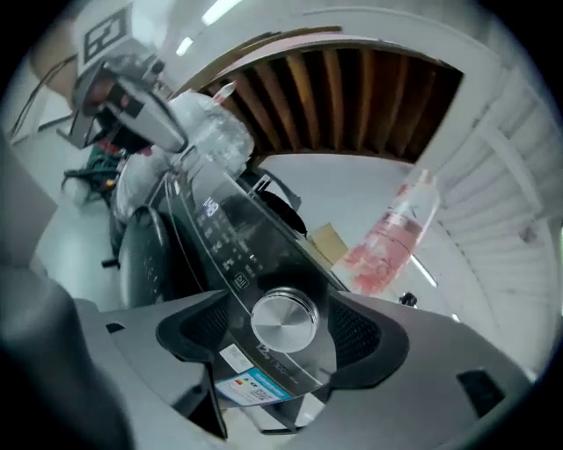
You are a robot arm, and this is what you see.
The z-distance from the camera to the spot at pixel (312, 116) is 1145mm.
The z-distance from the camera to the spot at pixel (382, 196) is 1342mm.
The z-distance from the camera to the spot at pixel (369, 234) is 140mm.
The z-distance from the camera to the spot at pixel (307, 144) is 1576mm.
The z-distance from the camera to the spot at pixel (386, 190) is 1329mm.
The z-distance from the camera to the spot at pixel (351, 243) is 1400mm.
